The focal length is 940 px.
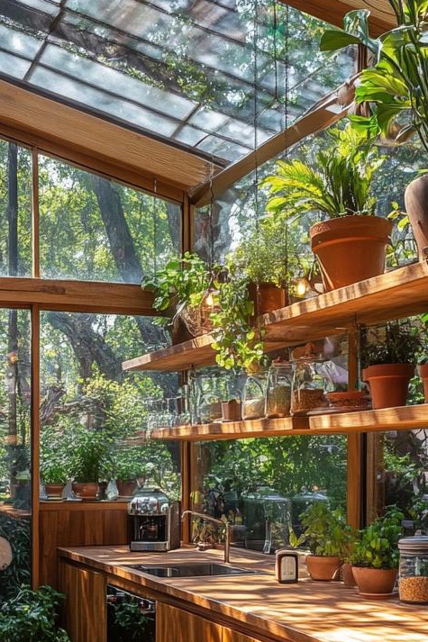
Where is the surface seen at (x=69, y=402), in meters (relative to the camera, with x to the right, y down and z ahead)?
(-0.91, 0.52, 5.91)

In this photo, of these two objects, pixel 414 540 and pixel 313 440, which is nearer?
pixel 414 540

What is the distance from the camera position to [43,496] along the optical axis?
583 cm

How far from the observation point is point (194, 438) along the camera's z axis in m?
5.10

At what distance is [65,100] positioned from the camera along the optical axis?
18.6ft

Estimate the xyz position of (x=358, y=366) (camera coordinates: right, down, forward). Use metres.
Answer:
(0.60, 0.19, 3.95)

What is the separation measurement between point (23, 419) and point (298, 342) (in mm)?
2097

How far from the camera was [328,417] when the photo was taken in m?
3.52

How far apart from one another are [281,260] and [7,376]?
7.88ft

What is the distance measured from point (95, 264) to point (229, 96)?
1.56m

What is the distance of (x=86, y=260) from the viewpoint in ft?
19.9

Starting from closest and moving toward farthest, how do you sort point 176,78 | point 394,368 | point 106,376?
point 394,368, point 176,78, point 106,376

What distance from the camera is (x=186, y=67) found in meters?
5.00

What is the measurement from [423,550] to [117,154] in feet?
11.3

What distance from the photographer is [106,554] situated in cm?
533

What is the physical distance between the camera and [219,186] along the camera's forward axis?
19.1ft

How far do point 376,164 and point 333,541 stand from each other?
5.11 ft

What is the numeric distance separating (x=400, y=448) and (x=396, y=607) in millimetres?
703

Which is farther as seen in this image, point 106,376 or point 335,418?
point 106,376

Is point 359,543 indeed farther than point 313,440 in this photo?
No

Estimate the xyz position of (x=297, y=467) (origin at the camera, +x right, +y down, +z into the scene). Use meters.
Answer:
(0.41, 0.72, 4.59)

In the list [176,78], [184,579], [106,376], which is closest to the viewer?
[184,579]

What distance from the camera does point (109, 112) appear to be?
5.65 m
